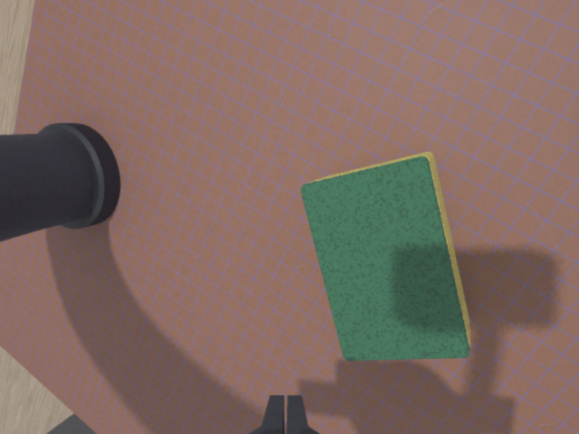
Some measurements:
### What's the planar correction from the current tool axis to the sponge? Reply in plain English.
Just 55 mm right and 32 mm up.

### Needed: the hand-frame displacement taking the fingertips to the point at column 346, row 99. Reply in plain English.
35 mm right, 120 mm up and 129 mm forward to get there.

### For pointing straight at the point at column 287, row 59, is the needed shift up or down in the camera frame? Reply in plain English.
Up in the wrist-cam view.

### Is the point at column 117, row 407 right of the gripper or left of it? Reply in plain English.
Left, judging by the image.

### Along the gripper's axis, how far is the sponge ahead of the jaws? Reply in plain English.
Estimated 77 mm.

